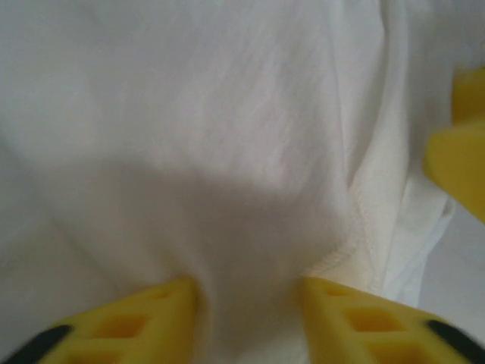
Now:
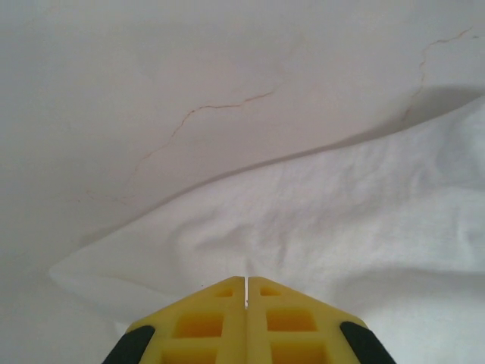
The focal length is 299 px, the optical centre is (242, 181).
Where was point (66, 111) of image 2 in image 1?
out of view
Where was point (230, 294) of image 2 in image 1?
on the gripper
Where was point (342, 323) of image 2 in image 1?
on the gripper
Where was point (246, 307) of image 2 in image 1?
on the gripper
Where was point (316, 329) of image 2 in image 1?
on the gripper
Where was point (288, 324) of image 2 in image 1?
on the gripper
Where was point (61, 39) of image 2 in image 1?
out of view
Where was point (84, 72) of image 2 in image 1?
out of view
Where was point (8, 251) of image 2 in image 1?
out of view
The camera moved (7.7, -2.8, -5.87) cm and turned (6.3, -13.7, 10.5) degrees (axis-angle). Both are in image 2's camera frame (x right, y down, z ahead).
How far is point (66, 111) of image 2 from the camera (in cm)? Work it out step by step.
In image 1: out of view, so can't triangulate
Estimated depth: about 22.1 cm
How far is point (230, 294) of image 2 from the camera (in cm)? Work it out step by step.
In image 1: it moves with the camera, so can't triangulate
Estimated depth: about 8.1 cm
